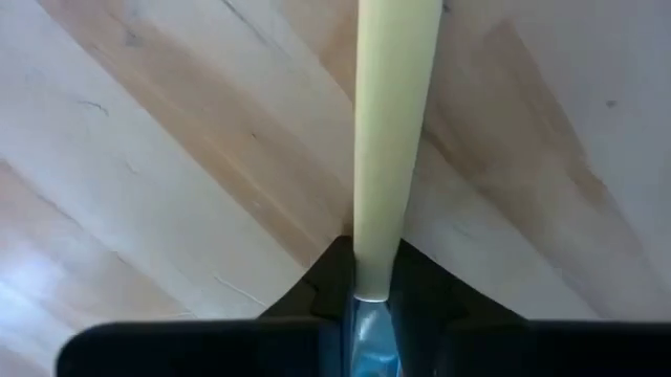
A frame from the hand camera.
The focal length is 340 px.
<question>How far does the camera sit from the surface at (528, 133), in cm?</question>
<answer>9.7 cm</answer>
<question>I want the one farther from the camera, the surface at (147, 162) or the surface at (23, 319).</question>
<answer>The surface at (23, 319)</answer>
<question>From the camera's viewpoint, is the surface at (84, 266) closer in than the surface at (608, 51)? Reply YES or NO.</question>
<answer>NO</answer>
<question>What depth would a depth sensor at the camera report for the surface at (647, 219), in cm?</question>
<answer>10.8 cm</answer>
